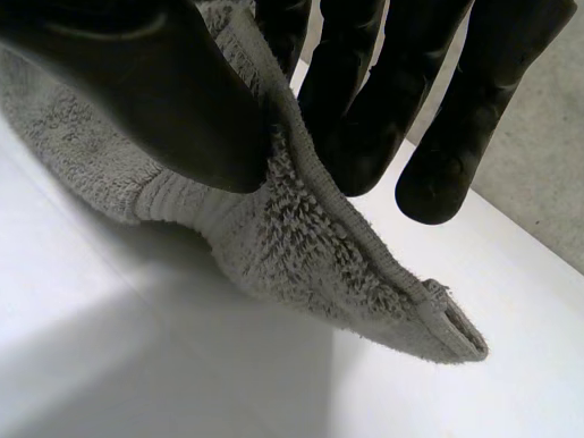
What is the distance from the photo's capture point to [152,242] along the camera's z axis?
0.19m

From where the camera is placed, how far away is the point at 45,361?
0.436 feet

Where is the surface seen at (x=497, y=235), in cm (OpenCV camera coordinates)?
(23.7, 1.9, 51.4)

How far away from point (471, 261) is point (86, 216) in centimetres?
33.1

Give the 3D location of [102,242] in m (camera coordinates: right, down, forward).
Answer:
(-0.075, 0.009, 0.177)

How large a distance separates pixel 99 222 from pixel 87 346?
0.187 feet

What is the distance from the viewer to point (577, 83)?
54.1cm

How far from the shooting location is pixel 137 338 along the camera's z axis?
153 millimetres

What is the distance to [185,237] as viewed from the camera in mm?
200

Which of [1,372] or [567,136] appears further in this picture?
[567,136]

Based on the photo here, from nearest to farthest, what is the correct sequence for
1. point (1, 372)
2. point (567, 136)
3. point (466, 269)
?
1. point (1, 372)
2. point (466, 269)
3. point (567, 136)

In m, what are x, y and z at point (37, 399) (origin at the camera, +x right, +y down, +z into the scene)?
(-0.072, 0.051, 0.124)

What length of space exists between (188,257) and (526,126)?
0.54 metres

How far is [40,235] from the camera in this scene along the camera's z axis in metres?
0.17

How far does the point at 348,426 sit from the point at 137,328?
9.0cm

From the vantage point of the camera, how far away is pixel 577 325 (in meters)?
0.41

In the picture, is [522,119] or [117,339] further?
[522,119]

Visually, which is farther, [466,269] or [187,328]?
[466,269]

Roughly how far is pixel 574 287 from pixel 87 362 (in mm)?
541

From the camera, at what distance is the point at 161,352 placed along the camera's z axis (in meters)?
0.15

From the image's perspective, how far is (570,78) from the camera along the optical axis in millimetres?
544

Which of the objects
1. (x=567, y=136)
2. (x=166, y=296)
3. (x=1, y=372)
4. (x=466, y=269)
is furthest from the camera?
(x=567, y=136)

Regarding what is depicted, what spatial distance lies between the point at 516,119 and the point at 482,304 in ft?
1.14
